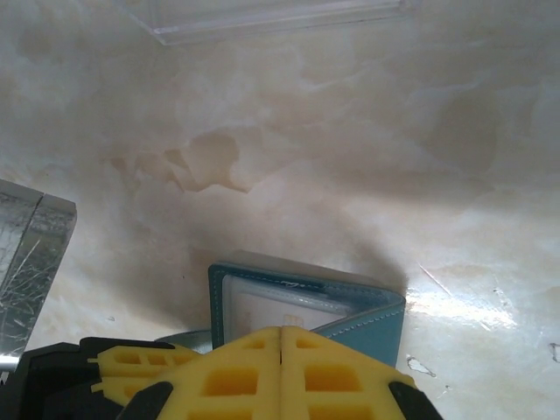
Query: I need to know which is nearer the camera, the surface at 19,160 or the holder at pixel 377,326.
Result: The holder at pixel 377,326
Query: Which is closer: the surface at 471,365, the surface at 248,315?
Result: The surface at 471,365
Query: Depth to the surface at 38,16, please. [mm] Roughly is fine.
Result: About 170 mm
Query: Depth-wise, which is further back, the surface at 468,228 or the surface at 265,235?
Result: The surface at 265,235
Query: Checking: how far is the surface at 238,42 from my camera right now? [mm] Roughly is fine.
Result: About 135 mm
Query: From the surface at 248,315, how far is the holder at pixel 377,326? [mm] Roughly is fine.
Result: About 65 mm
